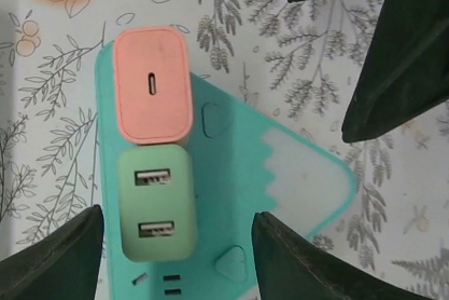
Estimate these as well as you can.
[request] Reading the image line by line, starting at the top like a page of text, which of the green plug at (154, 219) or the pink plug at (152, 85) comes later?
[reply] the green plug
[request] To drag a selection box from the center of the pink plug at (152, 85) to the center of the green plug at (154, 219) in top-origin pixel coordinates, would the y displacement be positive or negative?
[reply] positive
